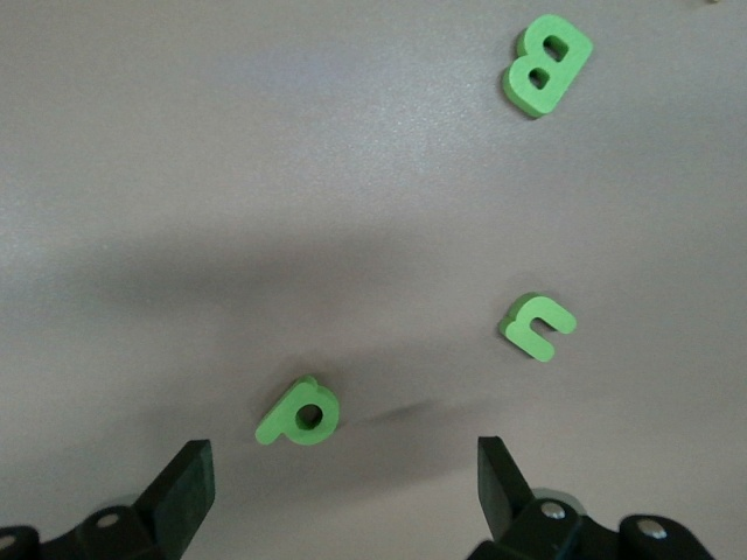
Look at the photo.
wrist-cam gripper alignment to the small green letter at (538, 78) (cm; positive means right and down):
[7.2, -13.5]
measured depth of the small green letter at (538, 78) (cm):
16.8
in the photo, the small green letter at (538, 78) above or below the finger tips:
above
